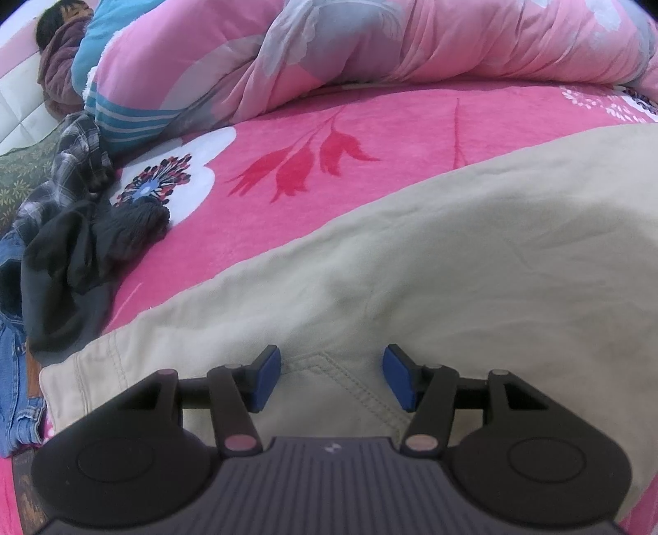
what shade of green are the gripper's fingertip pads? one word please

blue

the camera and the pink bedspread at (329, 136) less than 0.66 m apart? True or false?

True.

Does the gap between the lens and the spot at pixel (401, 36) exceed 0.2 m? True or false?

True.

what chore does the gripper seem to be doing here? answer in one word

folding

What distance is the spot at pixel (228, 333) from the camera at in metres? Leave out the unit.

0.159

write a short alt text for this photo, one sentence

a black gripper with two fingers hovers over beige fabric laid out on a pink floral bed.

